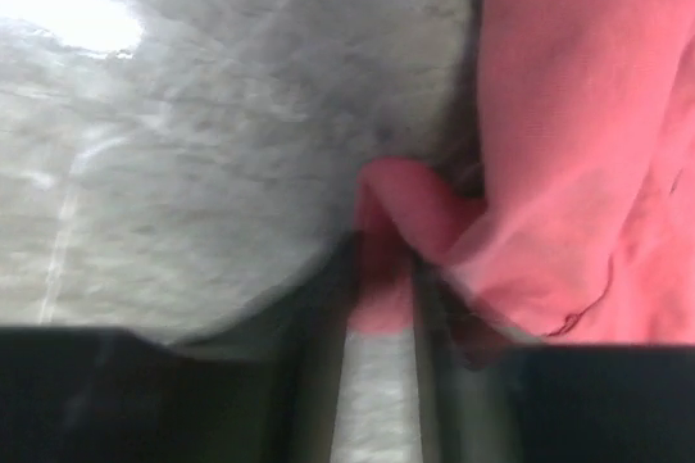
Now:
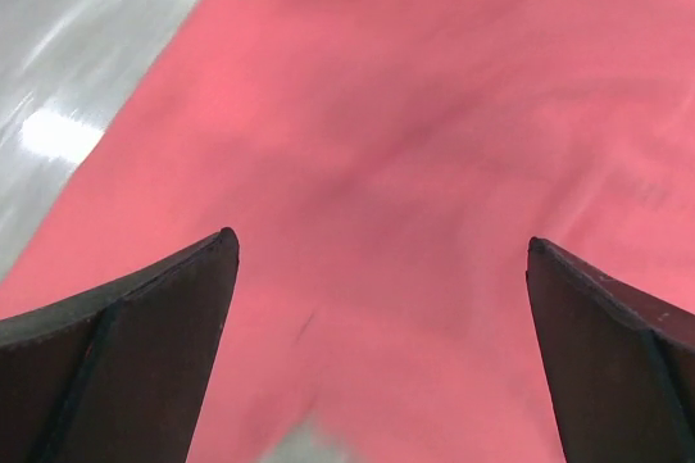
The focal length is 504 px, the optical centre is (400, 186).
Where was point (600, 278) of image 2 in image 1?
on the gripper
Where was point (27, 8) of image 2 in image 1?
out of view
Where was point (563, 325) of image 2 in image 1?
on the gripper
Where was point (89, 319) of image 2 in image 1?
on the gripper
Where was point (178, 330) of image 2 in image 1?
on the gripper
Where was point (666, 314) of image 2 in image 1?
on the gripper
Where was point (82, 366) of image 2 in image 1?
on the gripper
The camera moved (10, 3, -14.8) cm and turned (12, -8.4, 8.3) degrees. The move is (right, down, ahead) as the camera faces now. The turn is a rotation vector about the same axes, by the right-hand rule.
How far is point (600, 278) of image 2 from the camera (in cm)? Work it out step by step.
Match in image 1: it moves with the camera, so can't triangulate
Estimated depth ~ 10.7 cm
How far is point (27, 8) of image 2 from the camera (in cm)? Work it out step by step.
Match in image 1: out of view, so can't triangulate
Estimated depth ~ 23.9 cm
